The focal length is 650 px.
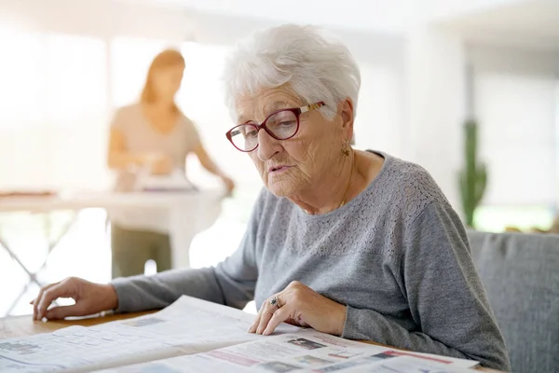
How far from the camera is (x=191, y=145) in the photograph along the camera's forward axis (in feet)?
12.6

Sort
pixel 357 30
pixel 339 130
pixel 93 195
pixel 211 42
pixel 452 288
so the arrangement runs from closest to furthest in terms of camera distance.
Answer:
pixel 452 288, pixel 339 130, pixel 93 195, pixel 211 42, pixel 357 30

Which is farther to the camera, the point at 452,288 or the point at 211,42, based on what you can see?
the point at 211,42

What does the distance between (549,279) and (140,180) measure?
2810 mm

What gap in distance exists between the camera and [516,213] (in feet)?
28.0

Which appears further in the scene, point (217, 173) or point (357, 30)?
point (357, 30)

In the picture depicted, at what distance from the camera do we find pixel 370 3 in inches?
271

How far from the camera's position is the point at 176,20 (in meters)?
5.63

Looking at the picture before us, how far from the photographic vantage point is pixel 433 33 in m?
7.04

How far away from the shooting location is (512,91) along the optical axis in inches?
320

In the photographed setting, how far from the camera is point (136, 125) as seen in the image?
3621mm

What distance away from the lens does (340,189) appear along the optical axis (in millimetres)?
1209

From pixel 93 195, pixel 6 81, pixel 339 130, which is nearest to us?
pixel 339 130

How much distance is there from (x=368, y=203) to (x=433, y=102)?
6.18 meters

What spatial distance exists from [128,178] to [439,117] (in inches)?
170

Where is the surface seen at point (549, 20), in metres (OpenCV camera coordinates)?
(2.91, -1.78, 7.04)

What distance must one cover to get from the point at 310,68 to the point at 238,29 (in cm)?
515

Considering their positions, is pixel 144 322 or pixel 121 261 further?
pixel 121 261

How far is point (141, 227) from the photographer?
11.9 feet

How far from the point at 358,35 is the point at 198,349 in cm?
635

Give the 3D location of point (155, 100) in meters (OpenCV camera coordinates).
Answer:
(-0.70, -0.49, 3.68)

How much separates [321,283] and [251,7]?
548 cm

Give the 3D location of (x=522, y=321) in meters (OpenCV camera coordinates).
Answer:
(0.46, 0.26, 1.24)
